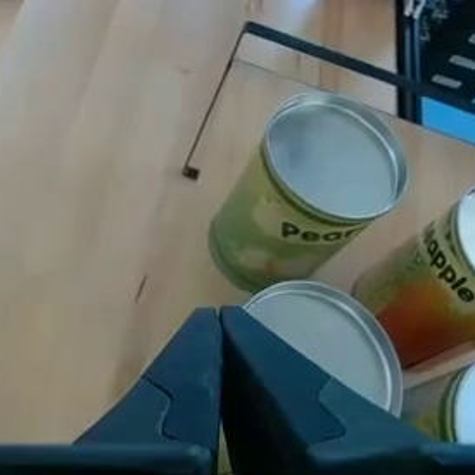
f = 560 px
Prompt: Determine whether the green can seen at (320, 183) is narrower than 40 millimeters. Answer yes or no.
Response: no

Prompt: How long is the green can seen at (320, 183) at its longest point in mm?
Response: about 114 millimeters

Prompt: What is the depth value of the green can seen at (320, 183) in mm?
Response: about 244 millimeters

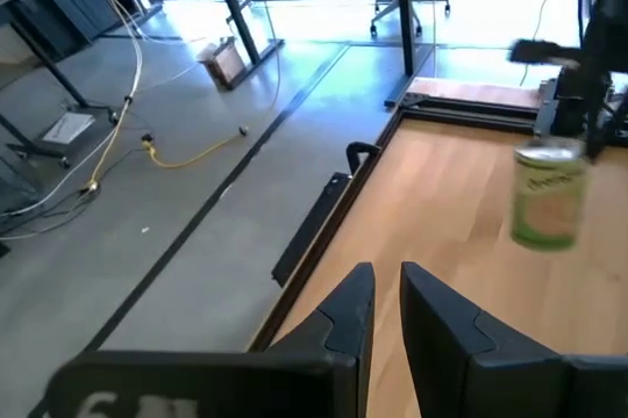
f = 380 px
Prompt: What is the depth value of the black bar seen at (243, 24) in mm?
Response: about 2984 millimeters

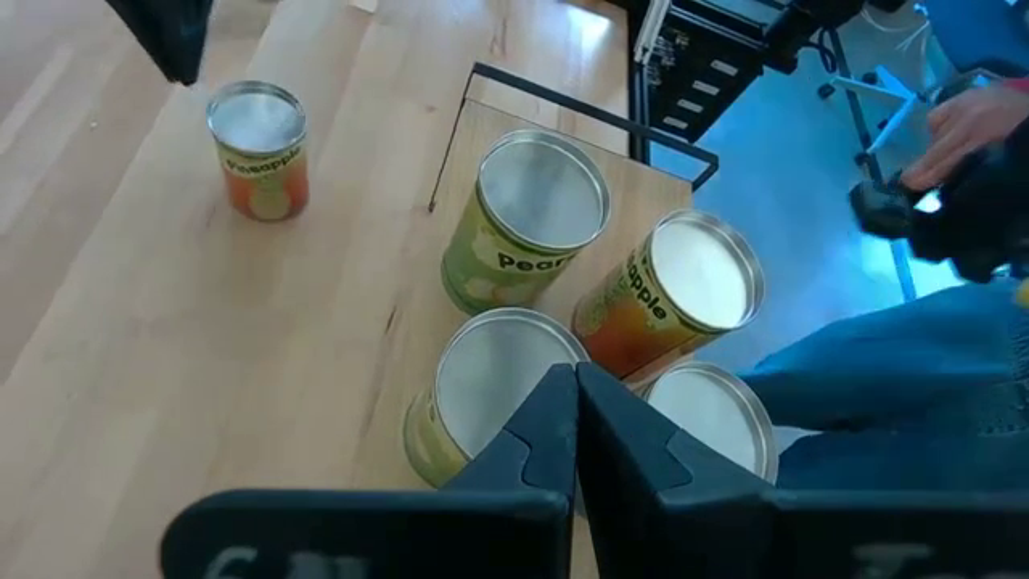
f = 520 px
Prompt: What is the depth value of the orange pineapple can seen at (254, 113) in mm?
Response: about 383 millimeters

